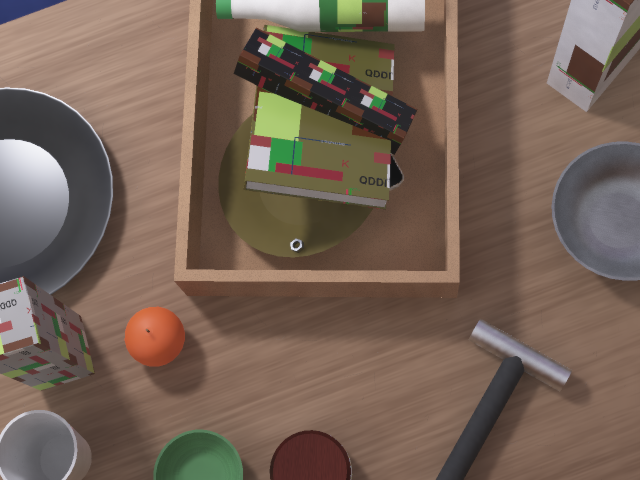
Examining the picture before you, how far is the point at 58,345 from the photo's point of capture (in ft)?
3.747

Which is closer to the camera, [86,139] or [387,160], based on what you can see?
[387,160]

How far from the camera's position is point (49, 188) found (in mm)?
1321

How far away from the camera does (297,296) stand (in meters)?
1.269

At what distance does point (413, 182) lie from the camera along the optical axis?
1.291 m

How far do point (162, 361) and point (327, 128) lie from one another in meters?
0.305

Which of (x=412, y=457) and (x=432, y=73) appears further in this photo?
(x=432, y=73)

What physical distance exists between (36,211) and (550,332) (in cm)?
59.6

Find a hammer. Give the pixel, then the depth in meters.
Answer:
[499, 392], 1.201 meters

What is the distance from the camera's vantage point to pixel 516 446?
3.970 feet

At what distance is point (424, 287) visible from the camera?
3.969ft

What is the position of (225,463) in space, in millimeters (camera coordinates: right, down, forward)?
(-101, 239, 1222)

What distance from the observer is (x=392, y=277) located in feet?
3.906

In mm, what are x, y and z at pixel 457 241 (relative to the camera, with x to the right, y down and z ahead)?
(144, 2, 1195)

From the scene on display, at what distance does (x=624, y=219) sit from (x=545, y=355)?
0.181 metres

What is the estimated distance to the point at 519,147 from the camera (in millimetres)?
1295

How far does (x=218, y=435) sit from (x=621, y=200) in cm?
51.1

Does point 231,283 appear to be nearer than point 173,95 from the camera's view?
Yes
